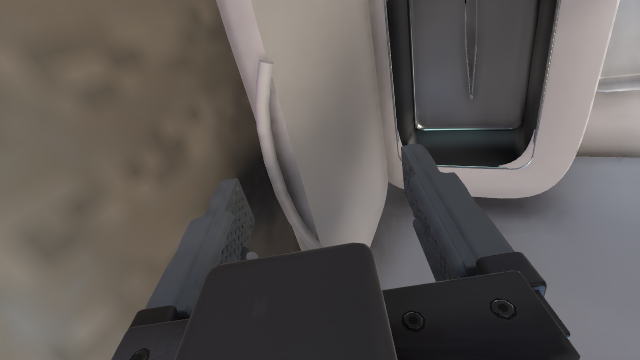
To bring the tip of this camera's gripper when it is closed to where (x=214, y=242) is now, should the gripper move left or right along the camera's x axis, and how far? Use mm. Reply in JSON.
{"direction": "left", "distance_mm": 41}

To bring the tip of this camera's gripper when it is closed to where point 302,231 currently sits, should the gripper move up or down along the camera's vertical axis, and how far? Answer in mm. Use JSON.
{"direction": "down", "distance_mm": 29}

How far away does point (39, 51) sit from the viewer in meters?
0.14

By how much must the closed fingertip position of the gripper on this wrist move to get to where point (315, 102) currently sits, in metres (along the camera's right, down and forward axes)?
(-0.004, -0.049, 0.026)

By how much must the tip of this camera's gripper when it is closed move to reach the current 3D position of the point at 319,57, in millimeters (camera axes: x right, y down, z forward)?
(-2, -76, 28)

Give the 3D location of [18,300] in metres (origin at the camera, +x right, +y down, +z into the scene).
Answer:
(-0.137, 0.055, 0.141)

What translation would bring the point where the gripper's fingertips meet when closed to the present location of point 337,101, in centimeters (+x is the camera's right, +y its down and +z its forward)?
(1.1, -5.7, 5.6)

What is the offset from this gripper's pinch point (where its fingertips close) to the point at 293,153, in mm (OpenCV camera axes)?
(-15, -17, 5)

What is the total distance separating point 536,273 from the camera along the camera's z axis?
0.08 m

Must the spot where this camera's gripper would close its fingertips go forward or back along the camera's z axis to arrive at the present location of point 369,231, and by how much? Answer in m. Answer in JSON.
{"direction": "forward", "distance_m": 0.141}

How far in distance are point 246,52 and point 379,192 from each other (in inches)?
8.80

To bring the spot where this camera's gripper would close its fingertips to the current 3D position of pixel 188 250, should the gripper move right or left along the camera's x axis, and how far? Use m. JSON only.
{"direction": "left", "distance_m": 0.050}

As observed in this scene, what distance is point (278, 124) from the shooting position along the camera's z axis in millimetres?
156

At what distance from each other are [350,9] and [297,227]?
0.543 ft

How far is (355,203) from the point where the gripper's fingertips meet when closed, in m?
0.10

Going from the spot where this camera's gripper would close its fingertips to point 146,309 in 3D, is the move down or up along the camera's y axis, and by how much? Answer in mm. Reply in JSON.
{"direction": "down", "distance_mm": 36}

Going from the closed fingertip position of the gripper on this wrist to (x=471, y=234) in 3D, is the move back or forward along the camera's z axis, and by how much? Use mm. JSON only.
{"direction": "back", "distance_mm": 67}

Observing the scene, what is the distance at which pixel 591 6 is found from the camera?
0.21 meters

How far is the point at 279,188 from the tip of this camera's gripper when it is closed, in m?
0.03
